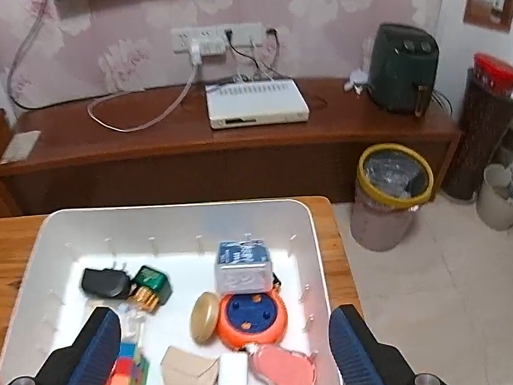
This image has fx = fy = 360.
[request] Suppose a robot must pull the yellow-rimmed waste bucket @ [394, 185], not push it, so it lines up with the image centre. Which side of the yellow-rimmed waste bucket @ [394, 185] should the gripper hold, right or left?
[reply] left
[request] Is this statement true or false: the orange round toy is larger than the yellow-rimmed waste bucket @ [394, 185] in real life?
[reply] false
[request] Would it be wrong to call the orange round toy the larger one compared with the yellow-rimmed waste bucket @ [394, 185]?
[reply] yes
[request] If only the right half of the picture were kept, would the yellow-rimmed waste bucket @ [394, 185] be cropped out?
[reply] no
